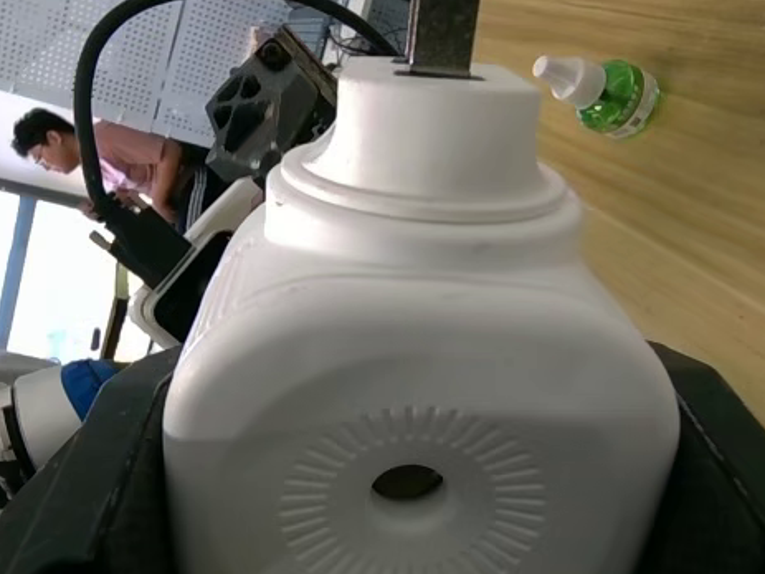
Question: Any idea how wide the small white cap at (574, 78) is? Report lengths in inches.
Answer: Looks like 1.0 in.

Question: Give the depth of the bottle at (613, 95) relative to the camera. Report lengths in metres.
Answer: It's roughly 0.385 m from the lens.

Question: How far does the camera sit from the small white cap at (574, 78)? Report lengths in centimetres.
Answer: 37.6 cm or so.

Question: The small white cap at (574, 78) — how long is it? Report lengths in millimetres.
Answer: Somewhere around 44 mm.

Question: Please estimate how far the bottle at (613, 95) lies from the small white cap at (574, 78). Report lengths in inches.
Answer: ~1.2 in

